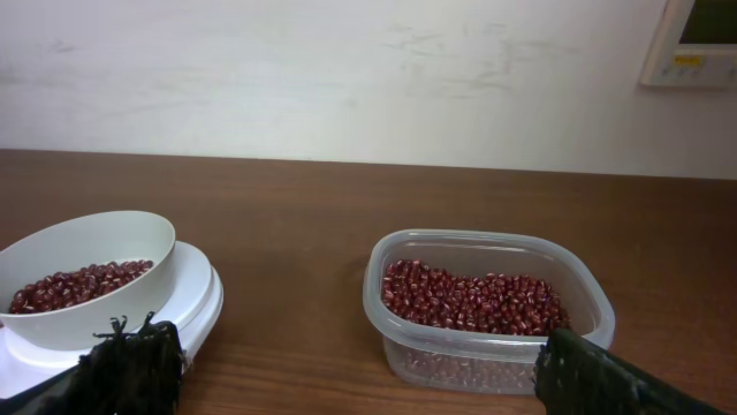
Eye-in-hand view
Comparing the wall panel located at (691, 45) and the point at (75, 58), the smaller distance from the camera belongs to the wall panel located at (691, 45).
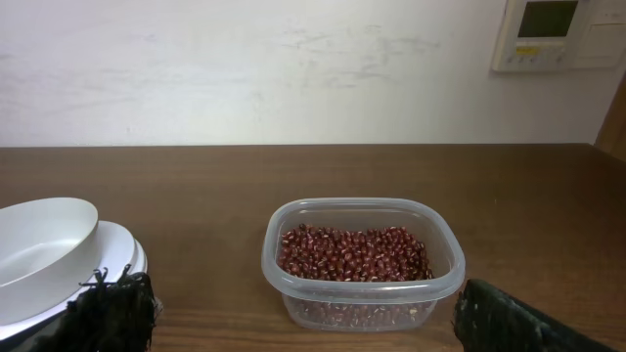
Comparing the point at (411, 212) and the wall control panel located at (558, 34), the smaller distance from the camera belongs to the point at (411, 212).
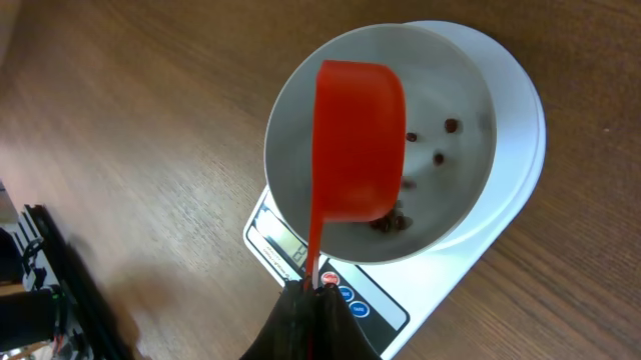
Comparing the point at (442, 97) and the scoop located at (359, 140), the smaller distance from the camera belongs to the scoop located at (359, 140).
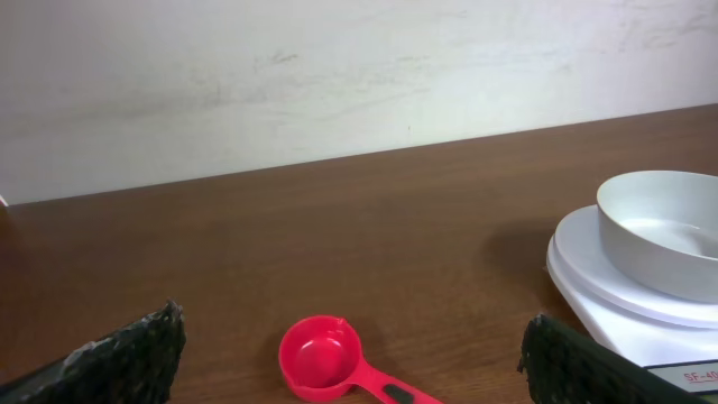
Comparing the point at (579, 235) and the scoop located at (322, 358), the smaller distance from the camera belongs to the scoop located at (322, 358).
